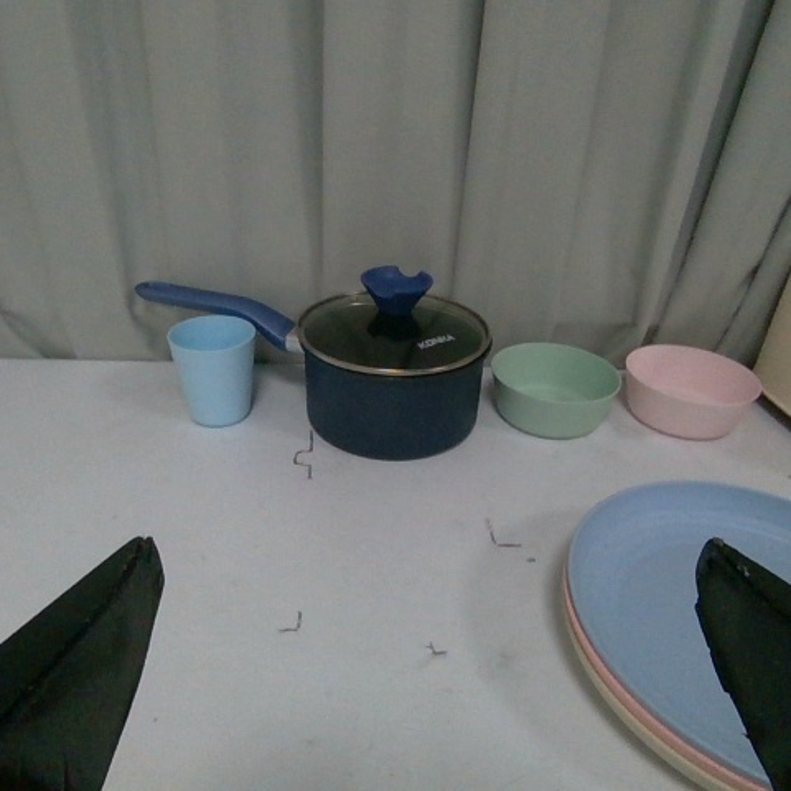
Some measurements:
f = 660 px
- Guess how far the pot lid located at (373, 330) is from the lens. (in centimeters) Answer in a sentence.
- Relative to the camera, the pot lid located at (373, 330) sits at a depth of 56cm.
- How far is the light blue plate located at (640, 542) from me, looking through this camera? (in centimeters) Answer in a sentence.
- Relative to the camera, the light blue plate located at (640, 542) sits at a depth of 46cm.
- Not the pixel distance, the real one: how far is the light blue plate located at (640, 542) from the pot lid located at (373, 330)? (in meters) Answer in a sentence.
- As the crow flies, the light blue plate located at (640, 542) to the pot lid located at (373, 330) is 0.27m.
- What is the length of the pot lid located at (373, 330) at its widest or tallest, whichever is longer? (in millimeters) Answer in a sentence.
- Along its longest axis, the pot lid located at (373, 330) measures 163mm.
